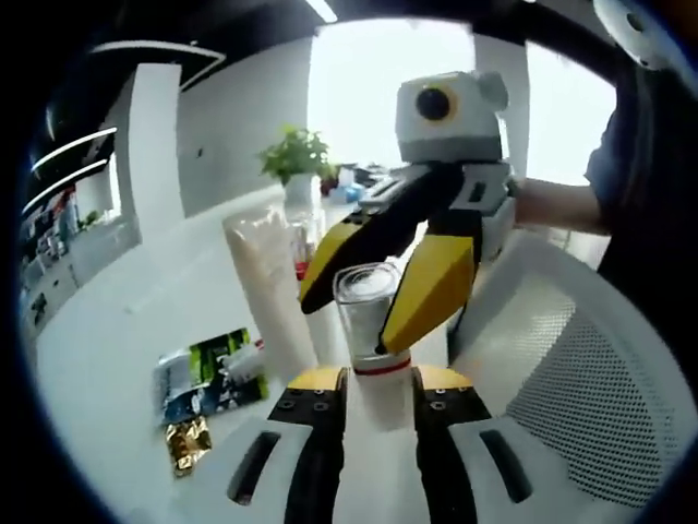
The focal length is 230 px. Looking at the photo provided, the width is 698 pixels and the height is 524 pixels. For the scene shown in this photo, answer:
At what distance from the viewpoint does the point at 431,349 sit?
10.29 inches

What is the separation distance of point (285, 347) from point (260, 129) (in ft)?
8.898

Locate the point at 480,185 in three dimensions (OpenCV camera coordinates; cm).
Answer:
(5.8, -4.4, 10.7)

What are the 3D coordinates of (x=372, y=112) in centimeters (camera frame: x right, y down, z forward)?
(1.4, -152.8, 190.7)

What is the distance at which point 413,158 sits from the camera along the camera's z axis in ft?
0.487

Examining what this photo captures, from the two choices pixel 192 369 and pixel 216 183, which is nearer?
pixel 192 369

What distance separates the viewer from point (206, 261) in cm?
46.2

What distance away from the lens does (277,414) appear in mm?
66

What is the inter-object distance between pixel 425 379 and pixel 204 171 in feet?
10.558

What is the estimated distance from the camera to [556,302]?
0.588ft

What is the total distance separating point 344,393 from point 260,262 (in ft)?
0.264

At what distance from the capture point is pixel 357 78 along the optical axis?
5.645ft

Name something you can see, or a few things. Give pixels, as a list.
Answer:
- red band (383,370)

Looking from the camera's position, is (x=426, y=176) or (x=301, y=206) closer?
(x=426, y=176)

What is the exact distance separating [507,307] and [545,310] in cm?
5.0

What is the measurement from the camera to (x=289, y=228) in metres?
0.156

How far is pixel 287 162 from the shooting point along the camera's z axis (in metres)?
0.896

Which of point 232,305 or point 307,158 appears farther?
point 307,158
